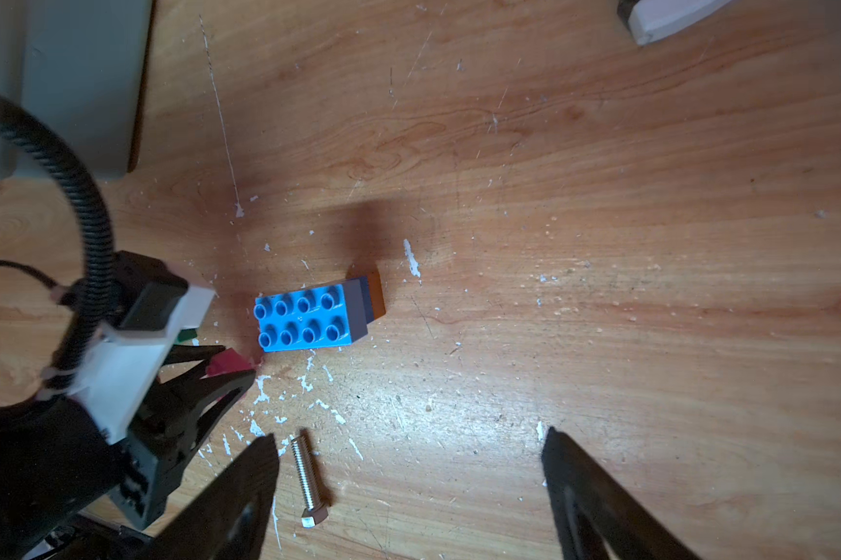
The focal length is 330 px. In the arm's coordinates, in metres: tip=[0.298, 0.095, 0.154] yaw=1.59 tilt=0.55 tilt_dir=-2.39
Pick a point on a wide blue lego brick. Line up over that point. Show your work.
Wide blue lego brick: at (324, 316)
Going straight down, the gripper lands at: (489, 332)
Offset right in the picture: about -0.079 m
Offset up in the picture: about 0.019 m
Picture right, in the arm's axes = (cos(yaw), sin(yaw)) = (cos(1.59), sin(1.59)) = (-0.019, 1.000)
Picture up, in the arm's axes = (-sin(yaw), cos(yaw)) = (-1.000, -0.019)
Move = offset right * picture right + offset up * picture up = -0.079 * (-0.019, 1.000) + 0.019 * (-1.000, -0.019) = (-0.017, -0.079) m
New position = tip + move = (0.298, 0.095) + (-0.017, -0.079) = (0.281, 0.016) m
Distance to move = sqrt((-0.017)^2 + (-0.079)^2) = 0.081 m
Already lined up (within 0.02 m)? 0.081 >= 0.02, so no
